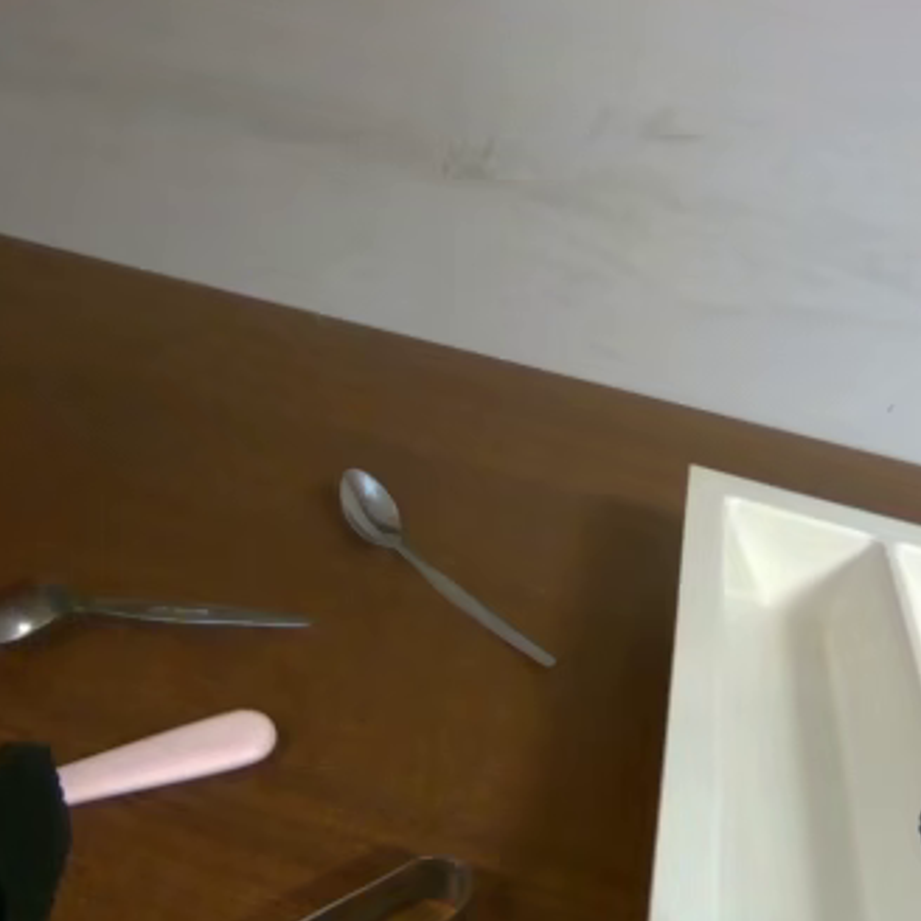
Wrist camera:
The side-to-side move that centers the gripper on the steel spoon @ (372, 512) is 6 cm to the left.
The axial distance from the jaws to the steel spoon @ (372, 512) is 31 cm.
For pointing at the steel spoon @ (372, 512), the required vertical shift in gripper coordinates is down.
